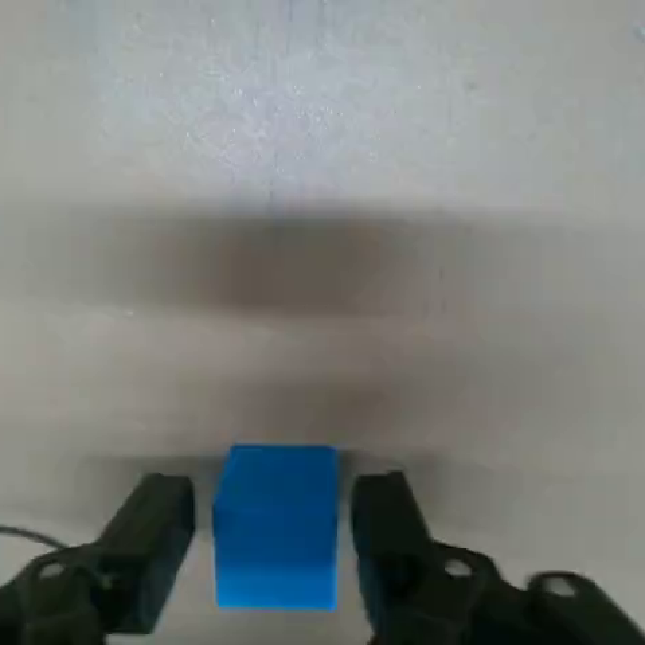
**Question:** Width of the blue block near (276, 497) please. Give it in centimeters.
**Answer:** Something like 3.3 cm.

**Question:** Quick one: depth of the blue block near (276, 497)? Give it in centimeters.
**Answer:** I'd say 14.6 cm.

